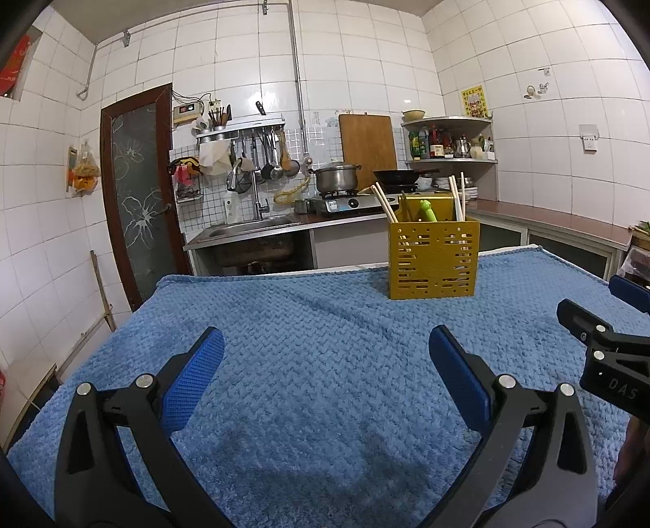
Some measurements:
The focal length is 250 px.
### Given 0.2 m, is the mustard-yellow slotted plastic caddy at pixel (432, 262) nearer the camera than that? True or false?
False.

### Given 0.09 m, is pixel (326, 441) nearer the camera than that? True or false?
False.

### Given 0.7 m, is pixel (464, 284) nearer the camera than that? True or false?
True.

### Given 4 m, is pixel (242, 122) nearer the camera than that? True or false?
True.

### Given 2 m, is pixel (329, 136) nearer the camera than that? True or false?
True.

